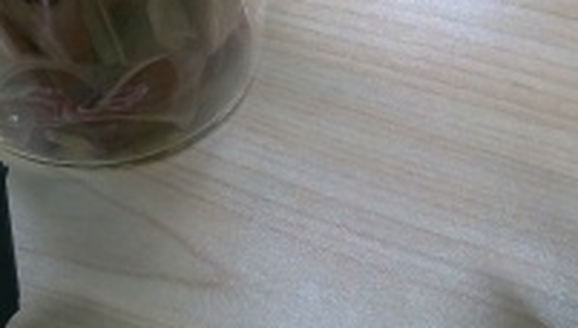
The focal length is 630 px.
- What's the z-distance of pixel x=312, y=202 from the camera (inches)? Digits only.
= 4.5
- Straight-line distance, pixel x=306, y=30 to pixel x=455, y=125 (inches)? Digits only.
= 1.5
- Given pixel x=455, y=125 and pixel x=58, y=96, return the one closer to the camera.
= pixel x=58, y=96
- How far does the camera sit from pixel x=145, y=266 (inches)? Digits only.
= 4.2
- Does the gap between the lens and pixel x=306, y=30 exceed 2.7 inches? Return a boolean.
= true
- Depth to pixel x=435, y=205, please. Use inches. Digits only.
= 4.6
